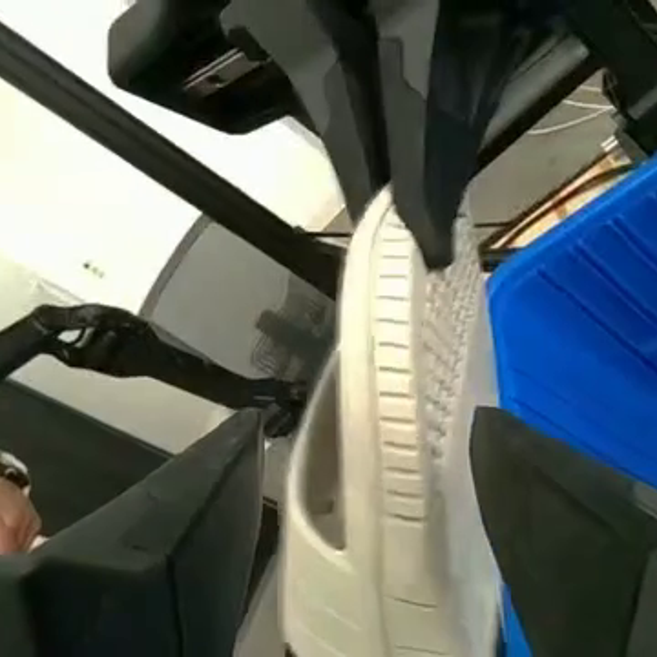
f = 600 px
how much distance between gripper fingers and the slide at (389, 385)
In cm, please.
2.1 centimetres.
